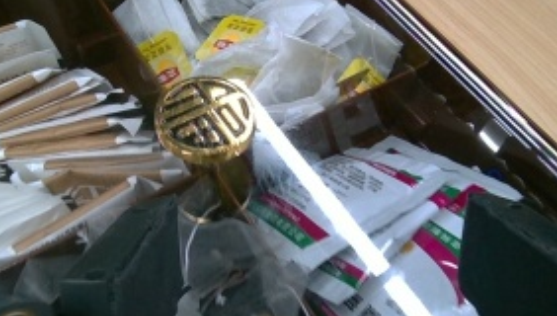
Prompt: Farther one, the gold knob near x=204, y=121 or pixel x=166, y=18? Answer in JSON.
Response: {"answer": "pixel x=166, y=18"}

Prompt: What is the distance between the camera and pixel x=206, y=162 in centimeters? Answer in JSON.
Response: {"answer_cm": 13.7}

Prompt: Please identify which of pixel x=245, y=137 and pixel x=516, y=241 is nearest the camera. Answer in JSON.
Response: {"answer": "pixel x=516, y=241"}

